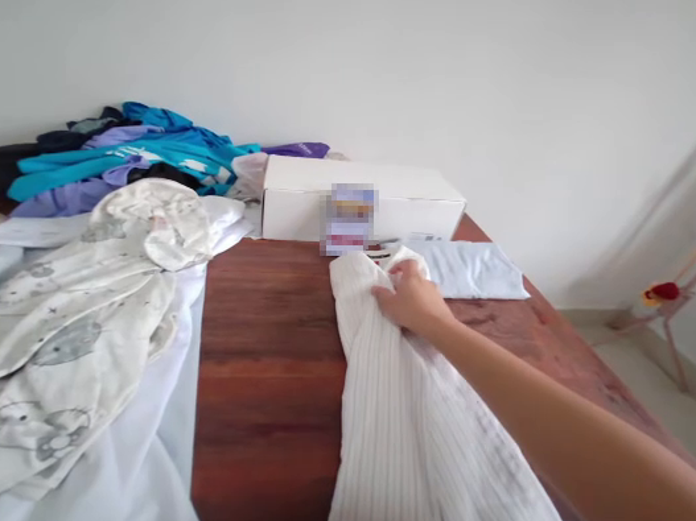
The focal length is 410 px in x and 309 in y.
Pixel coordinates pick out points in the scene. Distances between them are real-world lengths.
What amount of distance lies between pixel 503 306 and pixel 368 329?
248 mm

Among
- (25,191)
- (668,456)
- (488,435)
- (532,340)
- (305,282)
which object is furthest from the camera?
(25,191)

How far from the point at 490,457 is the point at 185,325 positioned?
1.160 feet

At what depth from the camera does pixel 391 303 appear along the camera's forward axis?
0.497 metres

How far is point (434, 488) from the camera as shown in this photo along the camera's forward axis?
34.3 cm

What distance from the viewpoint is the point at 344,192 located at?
2.111 ft

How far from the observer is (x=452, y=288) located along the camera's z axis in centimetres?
60.4

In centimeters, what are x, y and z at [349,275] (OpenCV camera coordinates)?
(0.3, 2.7, 57.3)

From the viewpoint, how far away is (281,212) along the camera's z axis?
661 mm

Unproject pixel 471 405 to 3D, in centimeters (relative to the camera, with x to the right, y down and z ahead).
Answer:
(12.5, 19.1, 42.2)

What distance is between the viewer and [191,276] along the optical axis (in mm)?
546

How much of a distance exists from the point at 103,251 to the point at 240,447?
372 mm

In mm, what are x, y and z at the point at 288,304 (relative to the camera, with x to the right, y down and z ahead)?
(-79, 76, 558)

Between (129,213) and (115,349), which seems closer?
(115,349)

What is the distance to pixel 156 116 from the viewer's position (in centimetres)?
91.3

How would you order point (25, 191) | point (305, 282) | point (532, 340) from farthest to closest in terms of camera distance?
point (25, 191)
point (305, 282)
point (532, 340)

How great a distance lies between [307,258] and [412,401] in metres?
0.343

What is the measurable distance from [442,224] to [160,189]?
1.611 ft

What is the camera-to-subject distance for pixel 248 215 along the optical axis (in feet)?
2.489

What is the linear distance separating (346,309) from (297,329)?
0.222 ft

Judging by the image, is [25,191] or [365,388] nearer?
[365,388]

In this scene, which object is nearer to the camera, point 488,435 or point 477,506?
point 477,506

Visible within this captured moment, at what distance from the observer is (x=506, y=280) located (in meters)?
0.624
